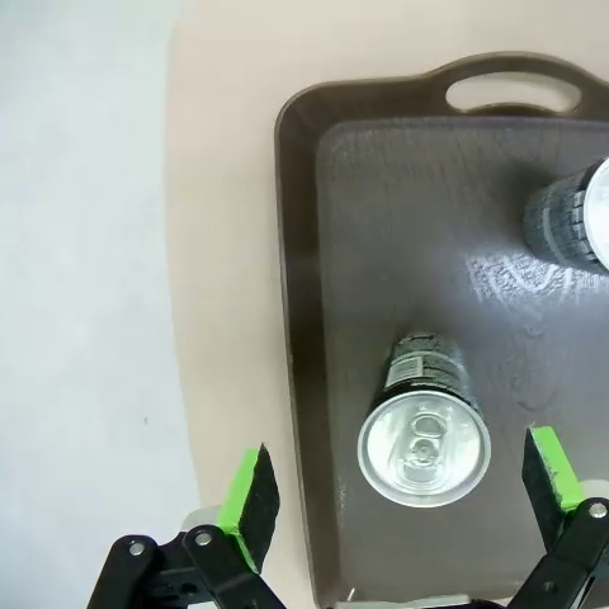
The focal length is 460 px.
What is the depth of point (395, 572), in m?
0.323
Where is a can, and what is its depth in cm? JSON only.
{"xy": [425, 443], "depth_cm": 17.4}
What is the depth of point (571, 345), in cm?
27.6
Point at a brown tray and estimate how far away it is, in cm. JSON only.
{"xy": [405, 189], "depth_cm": 27.1}
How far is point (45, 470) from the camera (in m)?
0.359
